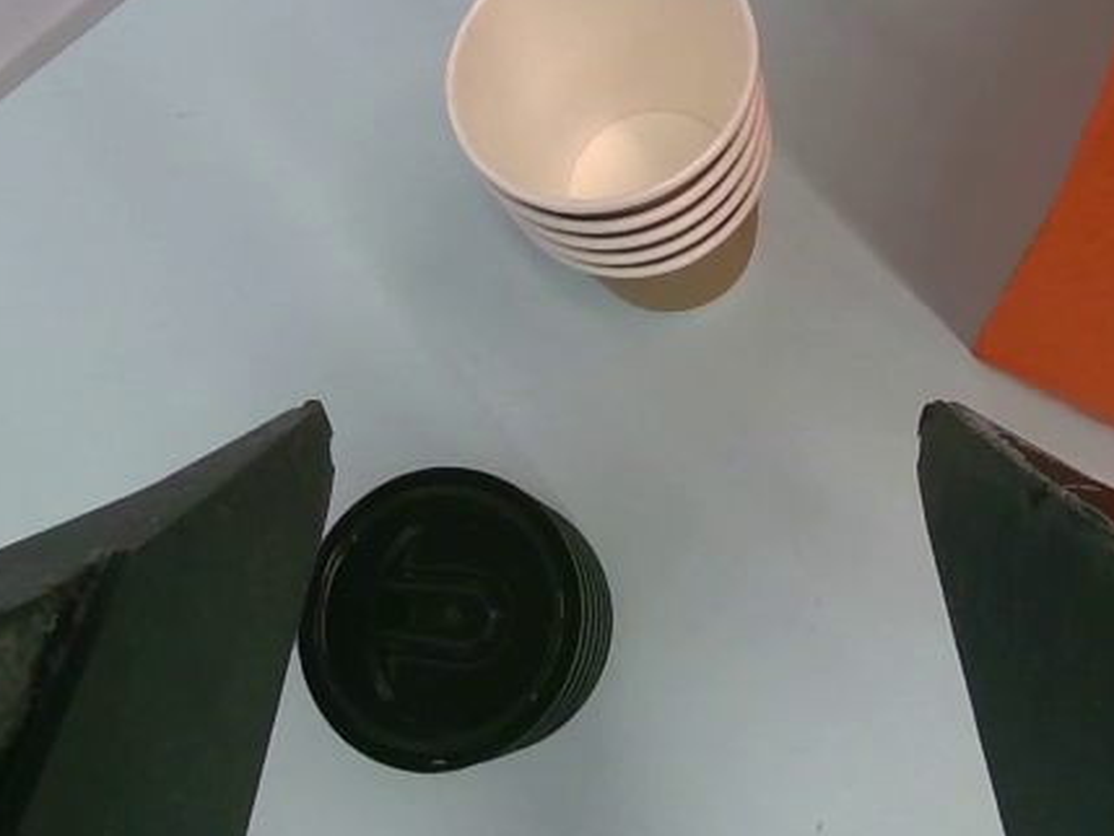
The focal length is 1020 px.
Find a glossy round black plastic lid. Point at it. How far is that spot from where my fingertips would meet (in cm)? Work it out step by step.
Where the fingertips would meet: at (619, 434), depth ≈ 14.9 cm
Glossy round black plastic lid: at (458, 606), depth ≈ 32.0 cm
Forward = object depth - fingertip depth = 32.0 - 14.9 = 17.1 cm
Right of the fingertips ≈ -5.3 cm
Down from the fingertips ≈ 7.4 cm
Straight-line distance = √(forward² + right² + down²) = √(17.1² + (-5.3)² + 7.4²) = 19.4 cm
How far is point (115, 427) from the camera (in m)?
0.435
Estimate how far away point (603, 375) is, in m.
0.399
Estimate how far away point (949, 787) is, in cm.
33.5
